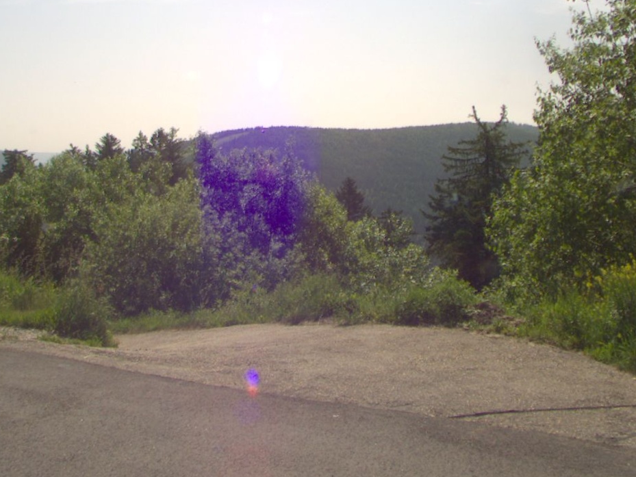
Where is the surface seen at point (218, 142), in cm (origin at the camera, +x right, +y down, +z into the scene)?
(-281, -258, 1853)

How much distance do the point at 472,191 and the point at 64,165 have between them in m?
43.5

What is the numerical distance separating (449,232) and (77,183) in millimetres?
37927

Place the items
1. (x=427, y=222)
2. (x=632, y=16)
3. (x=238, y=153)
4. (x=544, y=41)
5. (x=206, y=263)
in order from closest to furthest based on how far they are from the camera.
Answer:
1. (x=632, y=16)
2. (x=544, y=41)
3. (x=206, y=263)
4. (x=238, y=153)
5. (x=427, y=222)

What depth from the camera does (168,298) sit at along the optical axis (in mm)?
14143

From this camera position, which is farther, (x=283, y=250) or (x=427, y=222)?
(x=427, y=222)

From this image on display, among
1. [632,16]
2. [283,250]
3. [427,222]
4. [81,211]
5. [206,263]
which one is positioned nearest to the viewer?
[632,16]

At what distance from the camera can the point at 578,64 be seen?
12479 mm

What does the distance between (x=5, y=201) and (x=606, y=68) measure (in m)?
20.0

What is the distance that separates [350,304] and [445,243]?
48.1 meters

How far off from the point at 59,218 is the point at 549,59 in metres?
16.8

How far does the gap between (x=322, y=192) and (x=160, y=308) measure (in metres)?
7.46

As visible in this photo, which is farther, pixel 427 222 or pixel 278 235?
pixel 427 222

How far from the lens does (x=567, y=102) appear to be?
1215cm

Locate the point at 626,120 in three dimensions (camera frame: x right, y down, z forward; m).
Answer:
(4.18, -1.57, 9.53)

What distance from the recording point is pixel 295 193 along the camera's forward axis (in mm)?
17729

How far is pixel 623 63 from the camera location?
10.7 meters

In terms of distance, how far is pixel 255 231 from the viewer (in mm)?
18835

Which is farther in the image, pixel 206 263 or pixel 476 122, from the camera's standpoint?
pixel 476 122

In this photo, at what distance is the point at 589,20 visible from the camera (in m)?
9.80

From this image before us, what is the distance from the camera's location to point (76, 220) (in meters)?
21.6

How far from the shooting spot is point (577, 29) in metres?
11.9

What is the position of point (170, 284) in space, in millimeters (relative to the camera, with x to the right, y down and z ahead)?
(-3433, 1014, 15389)
